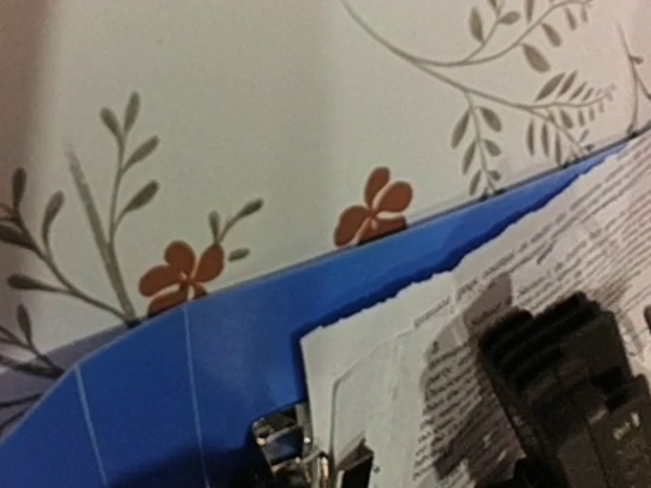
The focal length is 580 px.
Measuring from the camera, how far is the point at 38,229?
0.06 metres

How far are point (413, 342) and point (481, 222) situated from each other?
28 millimetres

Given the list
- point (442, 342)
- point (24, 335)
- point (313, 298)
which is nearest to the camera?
point (24, 335)

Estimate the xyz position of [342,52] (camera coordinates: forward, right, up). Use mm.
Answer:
(81, 3, 27)

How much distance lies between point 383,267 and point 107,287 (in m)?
0.05

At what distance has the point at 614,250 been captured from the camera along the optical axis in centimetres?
17.8

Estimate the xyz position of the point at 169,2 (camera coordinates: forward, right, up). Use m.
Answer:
(0.062, -0.018, 0.028)

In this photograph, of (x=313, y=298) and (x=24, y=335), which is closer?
(x=24, y=335)

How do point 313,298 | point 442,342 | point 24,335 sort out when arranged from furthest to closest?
point 442,342 → point 313,298 → point 24,335

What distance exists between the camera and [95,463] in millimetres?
76

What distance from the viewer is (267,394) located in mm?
93

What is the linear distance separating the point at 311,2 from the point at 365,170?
29mm

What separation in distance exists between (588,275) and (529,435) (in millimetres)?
65

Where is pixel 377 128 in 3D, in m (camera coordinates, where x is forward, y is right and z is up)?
(0.091, 0.008, 0.018)

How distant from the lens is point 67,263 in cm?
6.5

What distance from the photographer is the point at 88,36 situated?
0.06m

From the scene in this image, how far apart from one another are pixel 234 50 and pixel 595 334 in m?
0.09

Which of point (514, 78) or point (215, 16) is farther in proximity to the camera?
point (514, 78)

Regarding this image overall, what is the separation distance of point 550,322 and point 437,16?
68 mm

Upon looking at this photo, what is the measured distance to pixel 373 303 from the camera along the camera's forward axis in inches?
3.98

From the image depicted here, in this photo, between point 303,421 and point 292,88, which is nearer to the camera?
point 292,88

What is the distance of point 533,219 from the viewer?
129 millimetres

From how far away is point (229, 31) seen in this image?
0.07 metres
